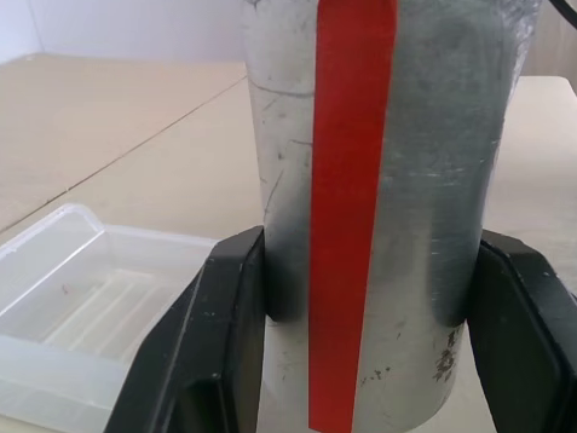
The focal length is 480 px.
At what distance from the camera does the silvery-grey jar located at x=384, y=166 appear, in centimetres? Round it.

7 centimetres.

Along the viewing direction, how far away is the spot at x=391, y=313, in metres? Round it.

0.08 metres.

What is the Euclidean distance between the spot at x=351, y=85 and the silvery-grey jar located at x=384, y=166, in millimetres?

12 millimetres.

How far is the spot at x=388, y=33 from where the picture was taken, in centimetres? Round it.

6 centimetres.

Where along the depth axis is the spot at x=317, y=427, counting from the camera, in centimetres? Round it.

10 centimetres.

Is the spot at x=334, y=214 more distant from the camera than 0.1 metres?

No.

